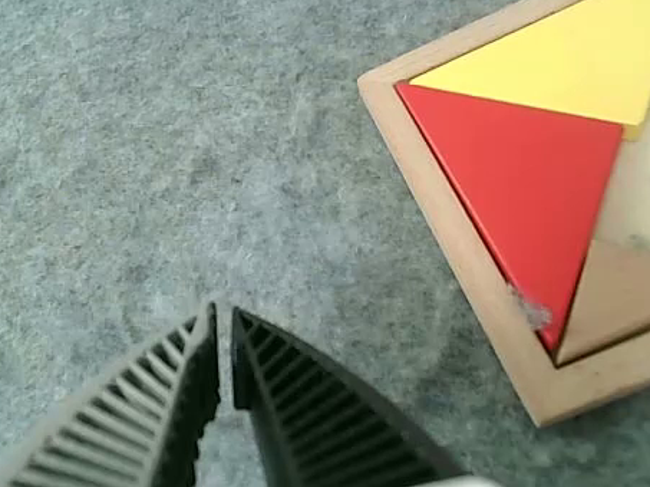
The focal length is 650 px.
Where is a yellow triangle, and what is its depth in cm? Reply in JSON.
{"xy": [590, 59], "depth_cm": 19.4}
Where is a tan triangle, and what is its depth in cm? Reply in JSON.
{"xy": [630, 289], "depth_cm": 16.0}
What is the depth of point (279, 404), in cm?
9.9
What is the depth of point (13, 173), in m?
0.257
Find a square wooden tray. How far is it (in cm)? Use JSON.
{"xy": [554, 394], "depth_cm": 15.5}
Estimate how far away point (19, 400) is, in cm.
20.8
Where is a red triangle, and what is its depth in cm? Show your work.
Location: (528, 168)
Opposite edges: (472, 218), (621, 132)
Span in the image = √((621 − 472)² + (218 − 132)²) = 172 px
Physical span ≈ 4.7 cm
Depth = focal length × physical span ÷ span in the image = 650 × 4.7 ÷ 172 = 17.8 cm
